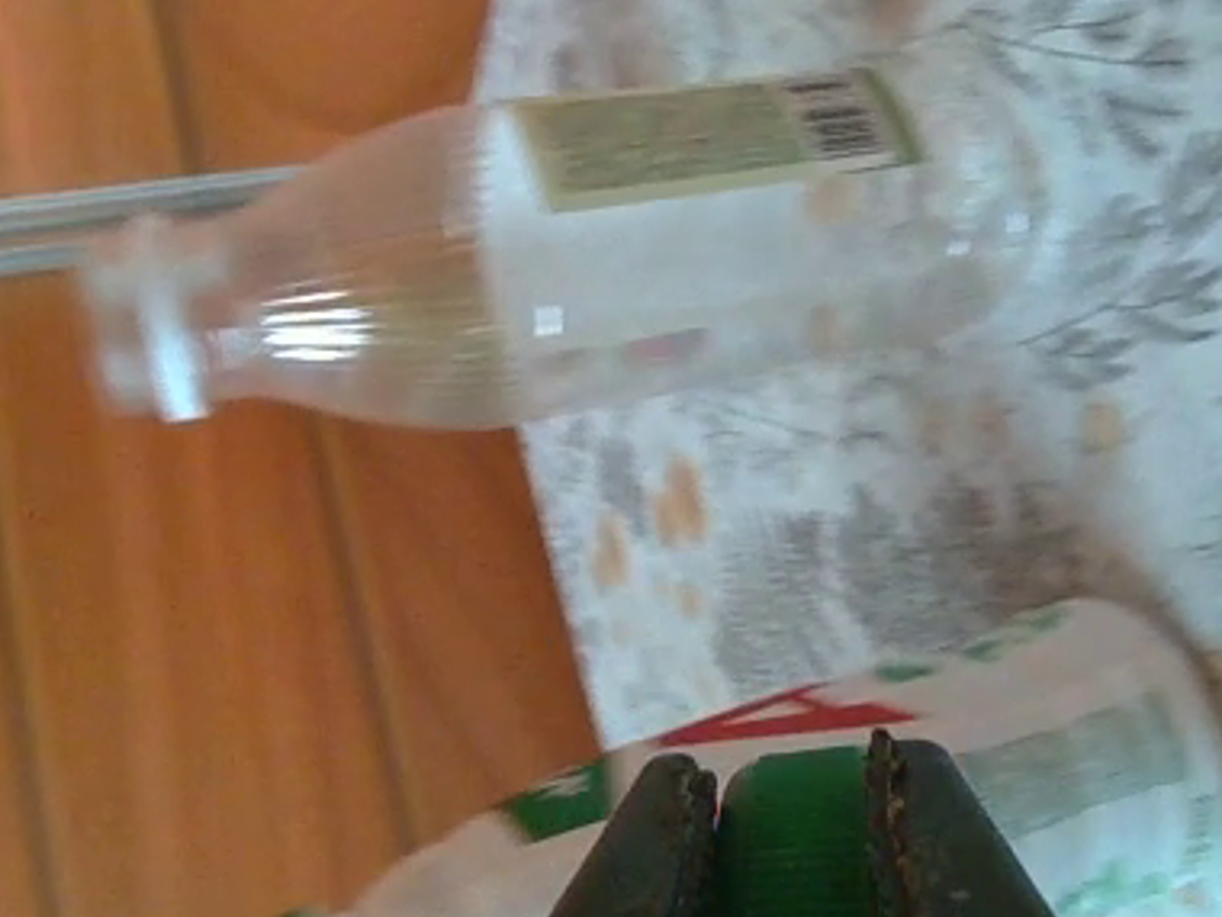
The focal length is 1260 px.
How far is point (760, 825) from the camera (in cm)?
9.3
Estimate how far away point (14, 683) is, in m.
0.770
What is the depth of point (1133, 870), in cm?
25.2
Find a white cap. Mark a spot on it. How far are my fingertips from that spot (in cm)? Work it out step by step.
Where the fingertips would meet: pixel (790, 811), depth ≈ 9.6 cm
White cap: pixel (149, 268), depth ≈ 22.7 cm
Forward = object depth - fingertip depth = 22.7 - 9.6 = 13.1 cm
Right of the fingertips ≈ -11.4 cm
Down from the fingertips ≈ -5.5 cm
Straight-line distance = √(forward² + right² + down²) = √(13.1² + (-11.4)² + (-5.5)²) = 18.2 cm
